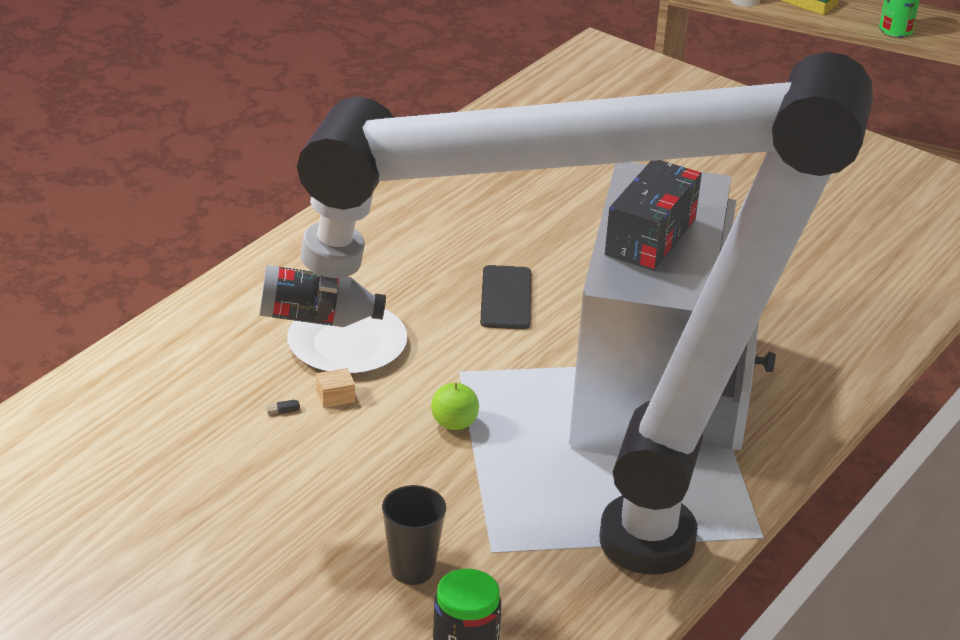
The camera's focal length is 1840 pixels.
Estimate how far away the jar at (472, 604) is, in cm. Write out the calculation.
Physical span ≈ 7.2 cm
Edges: (434, 604), (501, 604)
Span in pixels = 501 − 434 = 67 px
Depth = focal length × physical span ÷ span in pixels = 1840 × 7.2 ÷ 67 = 197.7 cm
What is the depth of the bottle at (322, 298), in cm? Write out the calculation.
Physical span ≈ 14.3 cm
Edges: (262, 290), (384, 307)
Span in pixels = √((384 − 262)² + (307 − 290)²) = 123 px
Depth = focal length × physical span ÷ span in pixels = 1840 × 14.3 ÷ 123 = 213.9 cm
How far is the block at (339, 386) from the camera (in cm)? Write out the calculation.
Physical span ≈ 5.1 cm
Edges: (316, 391), (354, 384)
Span in pixels = √((354 − 316)² + (391 − 384)²) = 39 px
Depth = focal length × physical span ÷ span in pixels = 1840 × 5.1 ÷ 39 = 240.6 cm
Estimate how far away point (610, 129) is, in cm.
188.2
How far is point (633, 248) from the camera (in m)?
2.264
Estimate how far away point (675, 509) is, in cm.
216.6
